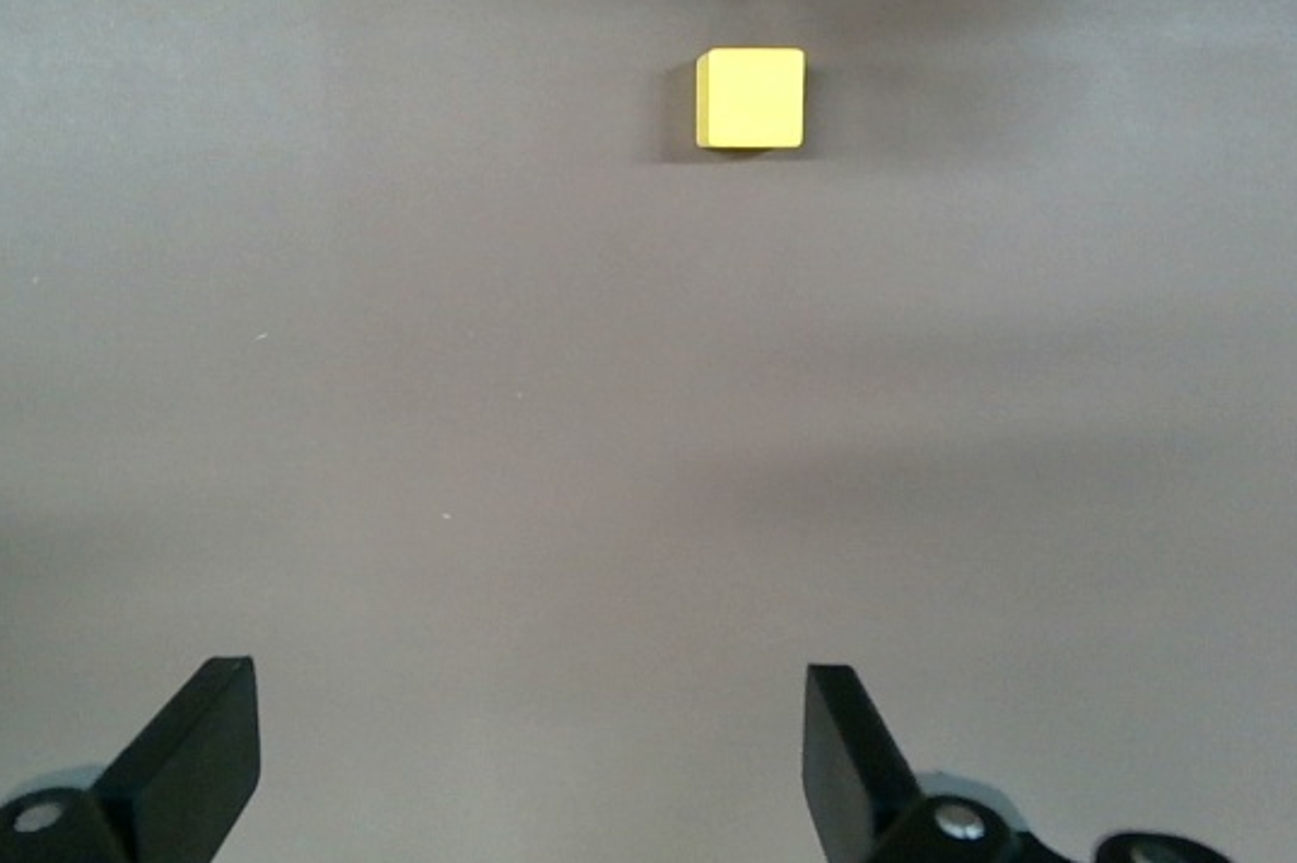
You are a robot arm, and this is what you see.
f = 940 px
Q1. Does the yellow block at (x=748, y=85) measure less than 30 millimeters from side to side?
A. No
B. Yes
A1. A

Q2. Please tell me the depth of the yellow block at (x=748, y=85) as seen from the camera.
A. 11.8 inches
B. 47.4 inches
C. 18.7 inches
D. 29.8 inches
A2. C

